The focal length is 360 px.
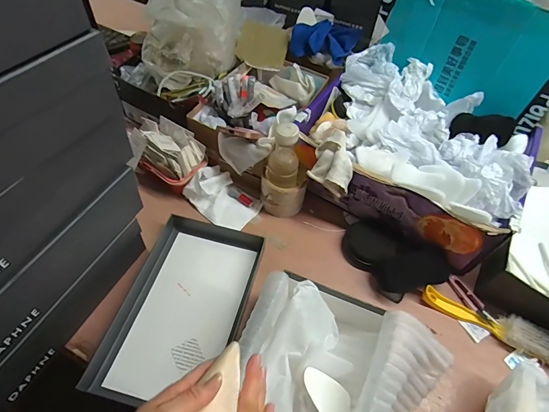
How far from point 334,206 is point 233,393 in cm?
44.4

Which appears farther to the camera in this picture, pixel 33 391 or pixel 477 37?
pixel 33 391

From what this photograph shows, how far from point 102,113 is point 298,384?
0.419 metres

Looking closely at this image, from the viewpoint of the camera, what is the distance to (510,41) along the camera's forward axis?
0.612 meters

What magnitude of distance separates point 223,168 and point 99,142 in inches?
13.01

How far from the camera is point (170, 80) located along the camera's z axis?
0.763 m

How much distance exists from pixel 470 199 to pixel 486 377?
27.7 centimetres

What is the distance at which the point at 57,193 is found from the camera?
410 mm

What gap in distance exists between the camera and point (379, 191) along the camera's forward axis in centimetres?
62.1

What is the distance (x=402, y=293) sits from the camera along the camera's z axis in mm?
615

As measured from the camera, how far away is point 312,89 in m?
0.803

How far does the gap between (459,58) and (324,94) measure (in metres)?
0.257

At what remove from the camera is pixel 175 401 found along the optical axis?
1.044 ft

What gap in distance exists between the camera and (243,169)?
69.0 centimetres

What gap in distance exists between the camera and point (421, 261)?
0.605 meters

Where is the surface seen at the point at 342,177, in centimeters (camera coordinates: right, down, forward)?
(11.4, -4.8, 60.1)

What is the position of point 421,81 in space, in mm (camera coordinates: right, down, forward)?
(291, -246, 707)

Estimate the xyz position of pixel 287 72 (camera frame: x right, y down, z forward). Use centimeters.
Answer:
(3.1, -31.2, 83.1)

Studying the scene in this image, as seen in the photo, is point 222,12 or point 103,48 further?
point 222,12

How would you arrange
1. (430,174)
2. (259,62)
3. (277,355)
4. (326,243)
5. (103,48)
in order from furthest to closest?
1. (259,62)
2. (326,243)
3. (430,174)
4. (277,355)
5. (103,48)

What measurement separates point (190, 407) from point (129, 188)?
32.9cm

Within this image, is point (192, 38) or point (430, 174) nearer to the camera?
point (430, 174)

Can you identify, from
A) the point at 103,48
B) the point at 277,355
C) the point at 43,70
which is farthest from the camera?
the point at 277,355
